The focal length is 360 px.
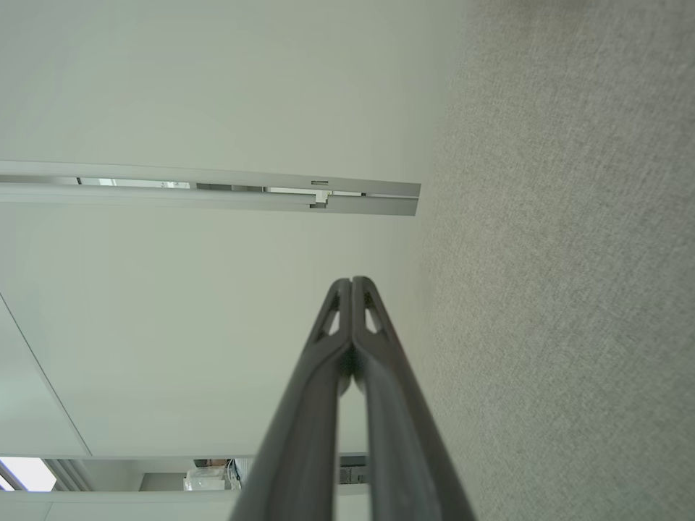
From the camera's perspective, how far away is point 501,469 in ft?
0.776

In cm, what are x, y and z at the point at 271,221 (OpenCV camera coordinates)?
(-16.8, -8.7, 79.0)

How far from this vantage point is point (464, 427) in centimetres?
28.5

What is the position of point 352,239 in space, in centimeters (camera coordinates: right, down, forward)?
(1.2, -4.9, 83.1)

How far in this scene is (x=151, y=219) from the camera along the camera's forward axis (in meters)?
0.766

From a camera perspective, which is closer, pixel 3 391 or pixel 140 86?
pixel 140 86

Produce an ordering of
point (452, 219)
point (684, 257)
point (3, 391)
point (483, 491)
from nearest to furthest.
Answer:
point (684, 257) → point (483, 491) → point (452, 219) → point (3, 391)

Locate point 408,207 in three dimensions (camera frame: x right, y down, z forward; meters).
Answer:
(0.137, -0.118, 0.797)

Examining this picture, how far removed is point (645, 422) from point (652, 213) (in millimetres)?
85

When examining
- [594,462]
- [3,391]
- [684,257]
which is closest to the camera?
[684,257]

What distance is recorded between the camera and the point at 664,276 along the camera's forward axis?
137mm

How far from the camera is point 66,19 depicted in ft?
1.838

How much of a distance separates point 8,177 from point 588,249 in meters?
0.969

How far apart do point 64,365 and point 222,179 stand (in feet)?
2.491

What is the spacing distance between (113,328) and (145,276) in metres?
0.209

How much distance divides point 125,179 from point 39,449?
1.115 metres

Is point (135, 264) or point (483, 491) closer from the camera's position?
point (483, 491)

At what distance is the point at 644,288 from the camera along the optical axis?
0.145m

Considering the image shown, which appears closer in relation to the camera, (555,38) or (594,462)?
(594,462)

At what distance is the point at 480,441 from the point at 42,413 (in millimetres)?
1368

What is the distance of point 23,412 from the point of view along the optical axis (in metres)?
1.058

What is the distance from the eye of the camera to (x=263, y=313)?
0.931 metres

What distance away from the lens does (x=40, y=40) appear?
57.1 centimetres
